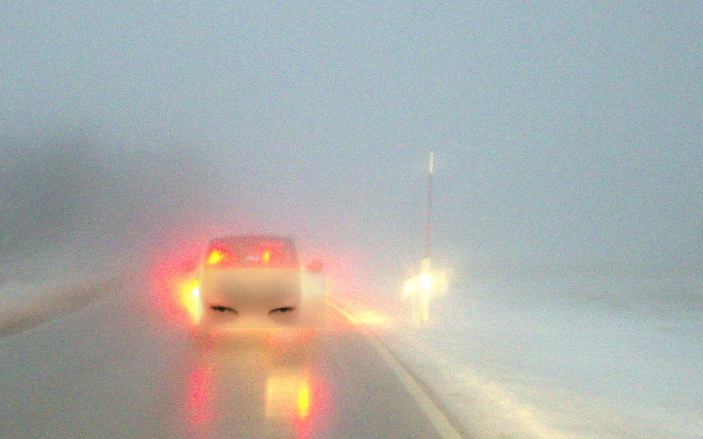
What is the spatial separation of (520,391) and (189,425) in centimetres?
317

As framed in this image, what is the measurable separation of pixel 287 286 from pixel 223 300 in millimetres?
801

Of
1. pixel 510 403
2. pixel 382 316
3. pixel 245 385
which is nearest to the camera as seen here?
pixel 510 403

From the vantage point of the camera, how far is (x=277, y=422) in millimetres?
21584

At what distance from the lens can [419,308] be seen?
25.6 m

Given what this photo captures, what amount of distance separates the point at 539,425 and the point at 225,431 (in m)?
2.36

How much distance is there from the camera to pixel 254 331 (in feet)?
70.8

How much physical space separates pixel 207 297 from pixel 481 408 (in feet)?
25.9

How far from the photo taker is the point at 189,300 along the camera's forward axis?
849 inches

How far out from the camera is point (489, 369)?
17.1m

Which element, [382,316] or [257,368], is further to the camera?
[382,316]

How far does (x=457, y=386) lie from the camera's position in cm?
1624

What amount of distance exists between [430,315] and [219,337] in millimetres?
4832

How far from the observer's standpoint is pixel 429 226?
25.7 metres

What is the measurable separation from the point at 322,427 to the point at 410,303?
4.46 m

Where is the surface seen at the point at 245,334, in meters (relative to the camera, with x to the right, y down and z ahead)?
(-1.30, 1.39, 21.53)

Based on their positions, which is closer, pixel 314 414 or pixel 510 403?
pixel 510 403

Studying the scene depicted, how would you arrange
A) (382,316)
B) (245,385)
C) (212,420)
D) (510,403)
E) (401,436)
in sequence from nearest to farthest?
(401,436), (212,420), (510,403), (245,385), (382,316)

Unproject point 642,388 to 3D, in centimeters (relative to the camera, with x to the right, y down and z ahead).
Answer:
(269, 155, 1635)

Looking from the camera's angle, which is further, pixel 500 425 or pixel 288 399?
pixel 288 399

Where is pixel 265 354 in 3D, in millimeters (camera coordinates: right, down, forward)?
(-1043, 1643, 21553)

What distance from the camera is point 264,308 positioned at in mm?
21574

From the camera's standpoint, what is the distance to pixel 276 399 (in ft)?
70.9
